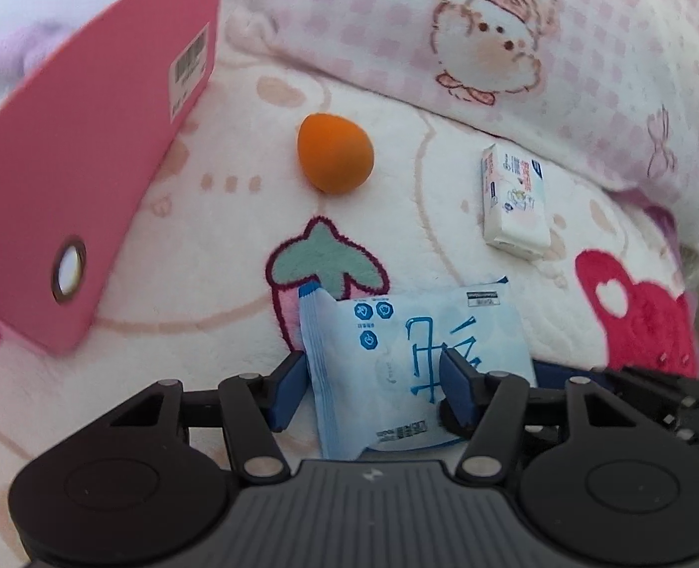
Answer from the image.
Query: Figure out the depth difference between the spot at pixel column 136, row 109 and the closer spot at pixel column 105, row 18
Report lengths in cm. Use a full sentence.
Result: Along the optical axis, the spot at pixel column 136, row 109 is offset behind the spot at pixel column 105, row 18 by 5.3 cm.
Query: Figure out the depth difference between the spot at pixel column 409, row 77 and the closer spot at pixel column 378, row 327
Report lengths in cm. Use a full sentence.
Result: Along the optical axis, the spot at pixel column 409, row 77 is offset behind the spot at pixel column 378, row 327 by 9.6 cm.
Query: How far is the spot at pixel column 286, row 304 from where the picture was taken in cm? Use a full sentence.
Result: Measured from the camera, the spot at pixel column 286, row 304 is 17.0 cm away.
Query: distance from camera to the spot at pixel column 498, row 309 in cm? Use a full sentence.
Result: The range from the camera to the spot at pixel column 498, row 309 is 16.6 cm.
